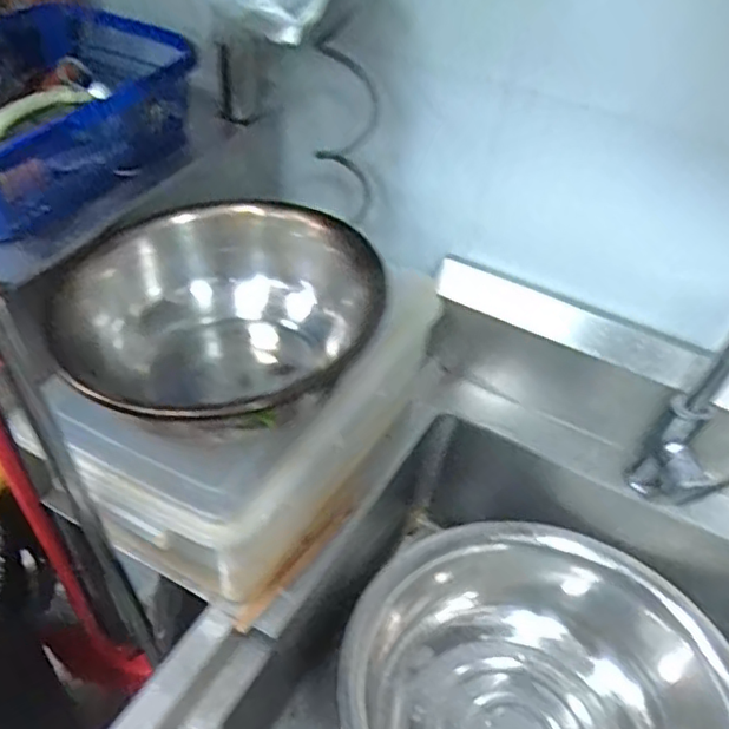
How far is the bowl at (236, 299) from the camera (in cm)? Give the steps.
Edge pixels: (46, 310), (385, 310)
Physical size ≈ 32.6 cm
Apparent size = 385 − 46 = 339 px
Focal length ≈ 720 px
Depth = focal length × physical size / apparent size = 720 × 32.6 / 339 = 69.2 cm
